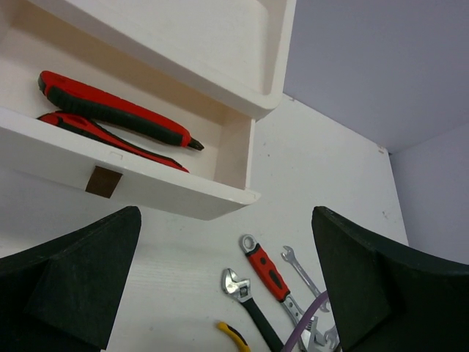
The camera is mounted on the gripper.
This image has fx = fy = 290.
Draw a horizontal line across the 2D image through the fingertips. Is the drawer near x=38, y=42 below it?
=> No
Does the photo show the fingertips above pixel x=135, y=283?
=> Yes
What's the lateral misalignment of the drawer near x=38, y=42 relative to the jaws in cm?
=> Left 17.8 cm
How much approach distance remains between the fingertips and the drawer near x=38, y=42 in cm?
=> 18.3 cm
